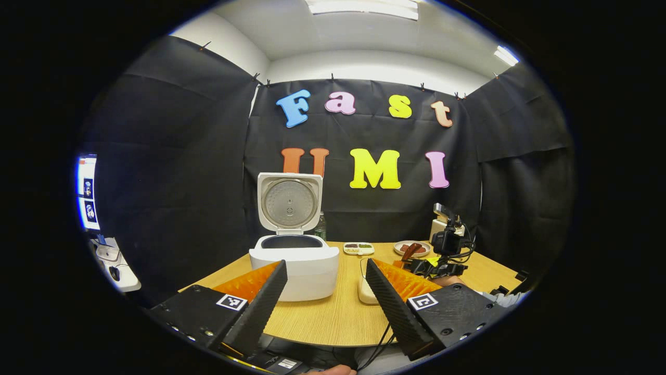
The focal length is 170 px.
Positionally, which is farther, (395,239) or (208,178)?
(395,239)

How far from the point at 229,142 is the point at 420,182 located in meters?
1.255

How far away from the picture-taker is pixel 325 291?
351 millimetres

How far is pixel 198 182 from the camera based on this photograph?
0.664 metres

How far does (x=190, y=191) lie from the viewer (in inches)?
24.26

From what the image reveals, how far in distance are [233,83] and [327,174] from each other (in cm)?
99.6

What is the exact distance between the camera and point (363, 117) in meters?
1.010

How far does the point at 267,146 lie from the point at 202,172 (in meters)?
0.482

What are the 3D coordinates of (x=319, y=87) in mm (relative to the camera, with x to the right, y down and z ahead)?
(-95, -869, 1021)

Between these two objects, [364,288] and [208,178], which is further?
[208,178]

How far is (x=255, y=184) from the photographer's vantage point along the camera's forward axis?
1.004m

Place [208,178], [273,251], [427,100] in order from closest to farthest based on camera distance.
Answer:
[273,251] → [208,178] → [427,100]

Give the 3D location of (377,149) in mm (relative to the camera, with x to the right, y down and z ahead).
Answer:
(288, -294, 1009)

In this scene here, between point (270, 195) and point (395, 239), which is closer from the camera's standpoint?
point (270, 195)

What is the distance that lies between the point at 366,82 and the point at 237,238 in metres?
1.551

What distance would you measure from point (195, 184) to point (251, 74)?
1045mm

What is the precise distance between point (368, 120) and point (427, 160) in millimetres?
505

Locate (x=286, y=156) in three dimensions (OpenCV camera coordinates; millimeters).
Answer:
(-297, -249, 1038)

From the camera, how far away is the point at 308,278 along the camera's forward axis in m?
0.328

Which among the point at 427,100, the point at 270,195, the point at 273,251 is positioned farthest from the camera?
the point at 427,100

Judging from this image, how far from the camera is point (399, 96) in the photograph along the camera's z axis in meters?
0.973

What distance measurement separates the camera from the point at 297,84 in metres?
1.029

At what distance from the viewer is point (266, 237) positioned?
51.1 centimetres
